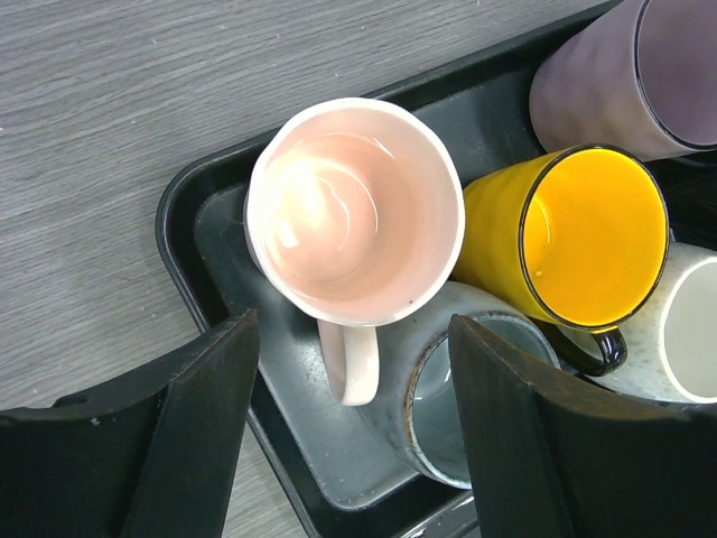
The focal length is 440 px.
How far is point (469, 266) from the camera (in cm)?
25.0
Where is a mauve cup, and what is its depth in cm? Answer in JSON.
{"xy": [631, 84], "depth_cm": 20.5}
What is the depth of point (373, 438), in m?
0.270
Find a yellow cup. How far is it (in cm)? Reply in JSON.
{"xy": [566, 240], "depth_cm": 26.6}
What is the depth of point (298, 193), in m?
0.234
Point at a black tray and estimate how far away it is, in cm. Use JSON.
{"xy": [472, 100], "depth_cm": 27.6}
